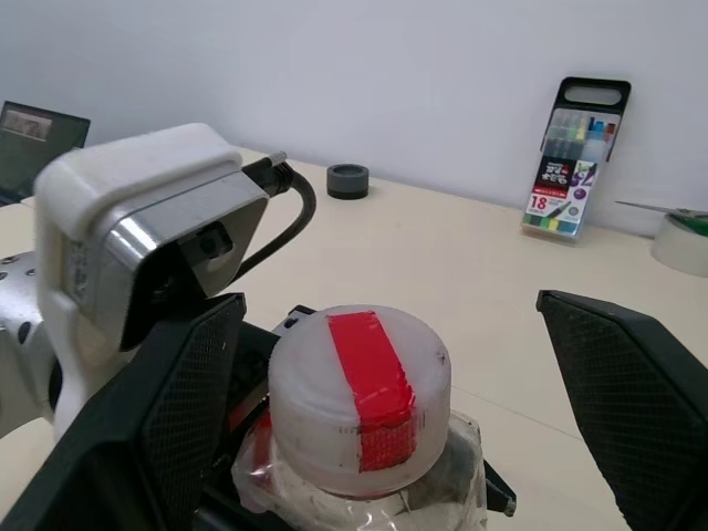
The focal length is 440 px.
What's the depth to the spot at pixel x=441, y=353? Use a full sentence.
The camera is separated from the spot at pixel x=441, y=353 by 9.6 cm.
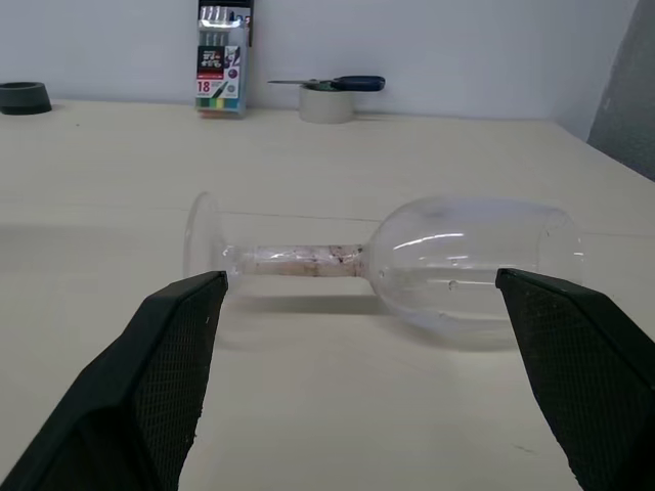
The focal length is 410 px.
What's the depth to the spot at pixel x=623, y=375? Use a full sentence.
The camera is separated from the spot at pixel x=623, y=375 by 6.2 cm.
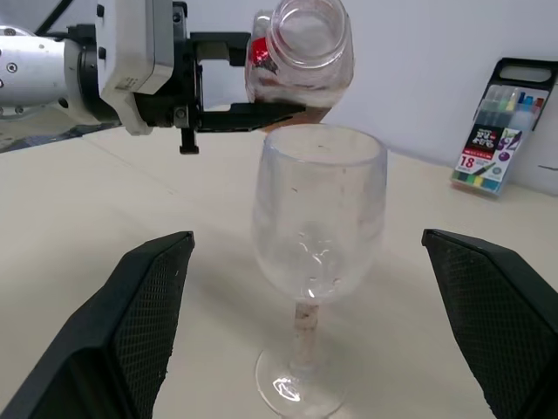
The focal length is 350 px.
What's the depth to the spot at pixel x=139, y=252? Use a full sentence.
The camera is separated from the spot at pixel x=139, y=252 by 7.8 cm.
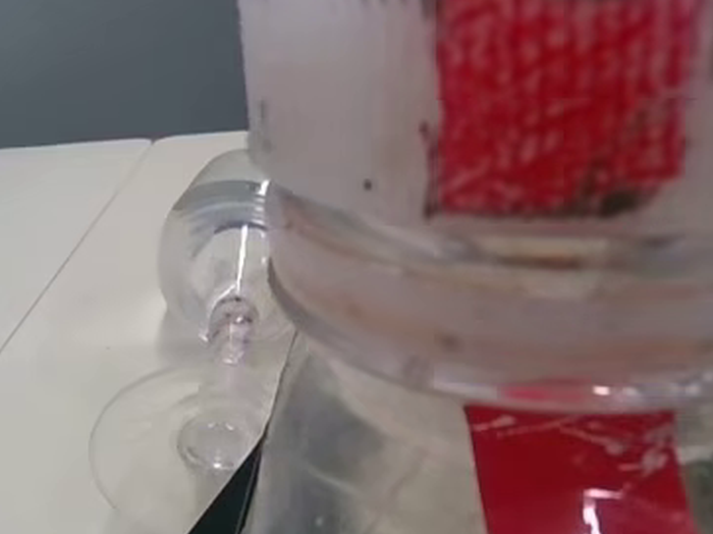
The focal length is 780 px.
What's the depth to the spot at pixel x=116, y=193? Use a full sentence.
The camera is separated from the spot at pixel x=116, y=193 by 49.3 cm.
